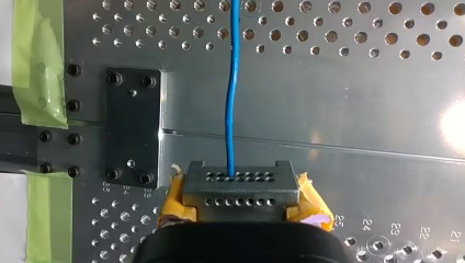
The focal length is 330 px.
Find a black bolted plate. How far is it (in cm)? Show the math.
Position in the image: (132, 125)
Edge pixels: (130, 185), (134, 68)
Apparent span = √((134 − 130)² + (185 − 68)²) = 117 px
Real span ≈ 9.8 cm
Distance from the camera = focal length × real span / apparent span = 330 × 9.8 / 117 = 27.6 cm
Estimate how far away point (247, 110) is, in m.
0.257
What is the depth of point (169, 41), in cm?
26.4
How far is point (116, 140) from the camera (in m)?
0.282
